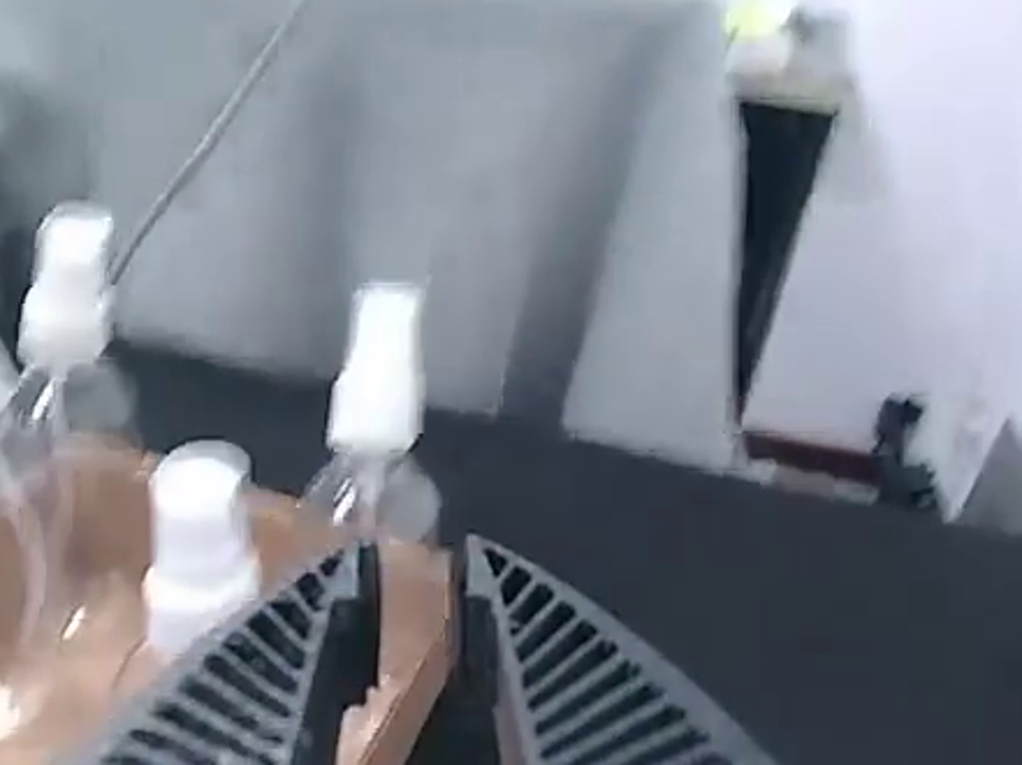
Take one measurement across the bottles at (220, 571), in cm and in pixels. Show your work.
Physical size ≈ 2.3 cm
Opposite edges: (153, 562), (258, 577)
Apparent size = √((258 - 153)² + (577 - 562)²) = 106 px
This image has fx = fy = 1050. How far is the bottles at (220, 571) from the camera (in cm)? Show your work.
Depth = focal length · physical size / apparent size = 1050 · 2.3 / 106 = 22.8 cm
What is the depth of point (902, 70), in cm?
132.8
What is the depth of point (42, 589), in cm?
33.5
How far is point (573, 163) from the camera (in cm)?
58.8
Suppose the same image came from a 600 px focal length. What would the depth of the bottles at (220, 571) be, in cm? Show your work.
Depth = focal length · physical size / apparent size = 600 · 2.3 / 106 = 13.0 cm
